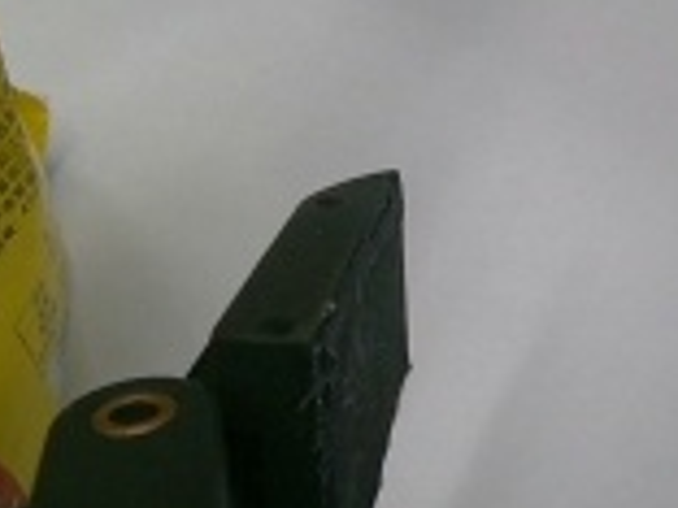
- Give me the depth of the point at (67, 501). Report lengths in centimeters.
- 6.6 centimeters
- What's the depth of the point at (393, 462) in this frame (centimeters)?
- 18.0 centimeters
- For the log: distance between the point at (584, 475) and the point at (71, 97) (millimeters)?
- 133 millimeters
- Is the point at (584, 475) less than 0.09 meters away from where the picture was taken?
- no
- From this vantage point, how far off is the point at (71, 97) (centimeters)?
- 21.4 centimeters
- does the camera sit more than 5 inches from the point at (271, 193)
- yes
